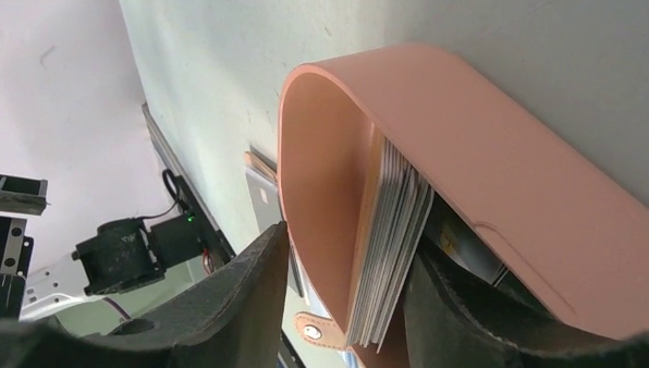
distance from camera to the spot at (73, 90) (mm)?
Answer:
Roughly 774 mm.
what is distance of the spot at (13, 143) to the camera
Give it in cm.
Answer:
77.2 cm, roughly.
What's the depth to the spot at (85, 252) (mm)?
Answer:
About 587 mm.
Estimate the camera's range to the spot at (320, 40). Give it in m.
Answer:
About 0.206 m from the camera.
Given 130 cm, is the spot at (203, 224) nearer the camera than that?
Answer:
Yep
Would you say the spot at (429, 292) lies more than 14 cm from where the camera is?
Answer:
Nope
